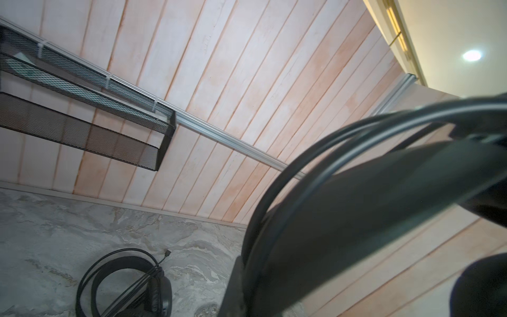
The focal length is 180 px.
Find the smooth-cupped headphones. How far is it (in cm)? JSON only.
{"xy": [155, 298], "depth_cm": 40.3}
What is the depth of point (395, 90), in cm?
75.1
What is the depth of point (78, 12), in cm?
38.2
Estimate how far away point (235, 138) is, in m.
0.648
